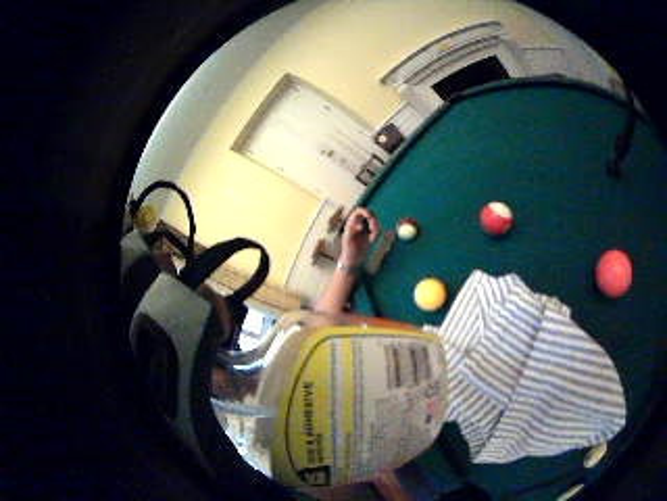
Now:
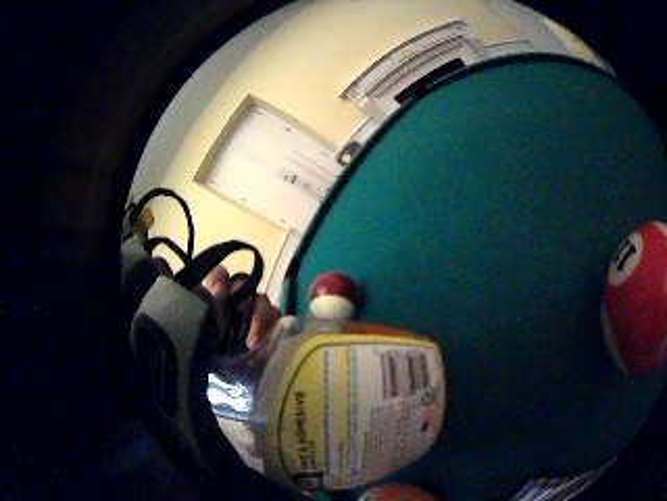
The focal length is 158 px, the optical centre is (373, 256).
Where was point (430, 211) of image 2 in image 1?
[447, 198]
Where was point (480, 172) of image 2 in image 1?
[470, 184]
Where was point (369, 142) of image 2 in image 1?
[413, 140]
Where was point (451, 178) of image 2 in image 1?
[458, 184]
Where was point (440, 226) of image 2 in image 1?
[450, 204]
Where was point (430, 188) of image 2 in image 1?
[449, 187]
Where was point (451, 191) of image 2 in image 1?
[457, 190]
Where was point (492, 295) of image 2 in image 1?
[462, 224]
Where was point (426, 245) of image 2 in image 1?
[444, 210]
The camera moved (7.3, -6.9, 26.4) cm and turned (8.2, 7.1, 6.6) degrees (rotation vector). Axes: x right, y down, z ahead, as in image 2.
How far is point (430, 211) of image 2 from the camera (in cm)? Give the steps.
Same point in image 1: (447, 198)
Lens distortion: too large to triangulate
Estimated depth ≈ 16.9 cm
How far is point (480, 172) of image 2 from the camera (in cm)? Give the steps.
Same point in image 1: (470, 184)
Lens distortion: too large to triangulate
Estimated depth ≈ 13.2 cm
